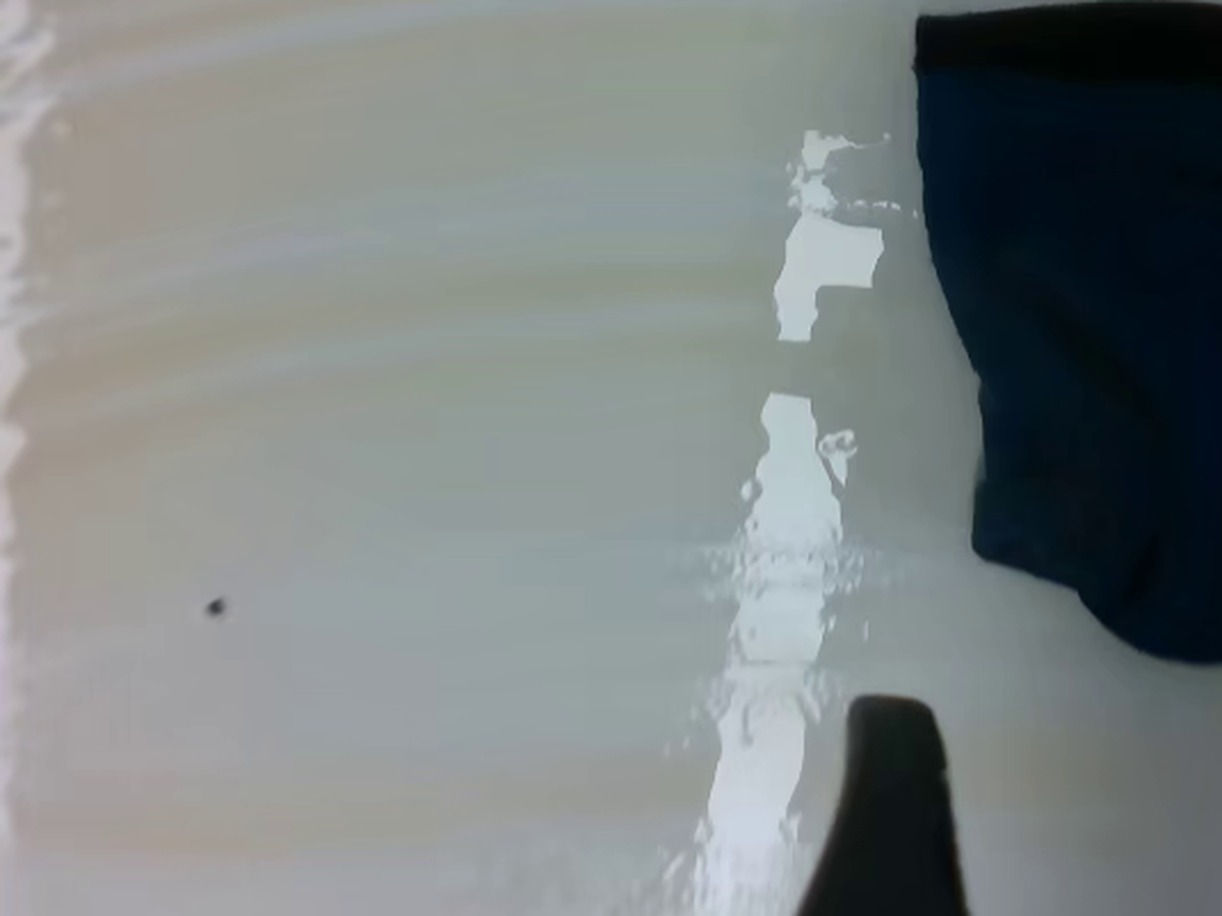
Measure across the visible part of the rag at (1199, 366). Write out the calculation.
Physical size ≈ 13.2 cm
Edge pixels: (1182, 4), (1214, 663)
Size in pixels = √((1214 − 1182)² + (663 − 4)²) = 660 px
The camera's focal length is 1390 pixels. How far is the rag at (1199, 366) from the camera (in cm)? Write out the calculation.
Depth = focal length × physical size / size in pixels = 1390 × 13.2 / 660 = 27.8 cm
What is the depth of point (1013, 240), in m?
0.27
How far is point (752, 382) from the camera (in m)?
0.29
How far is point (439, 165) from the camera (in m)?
0.28
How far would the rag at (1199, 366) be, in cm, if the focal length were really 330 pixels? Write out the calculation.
Depth = focal length × physical size / size in pixels = 330 × 13.2 / 660 = 6.6 cm
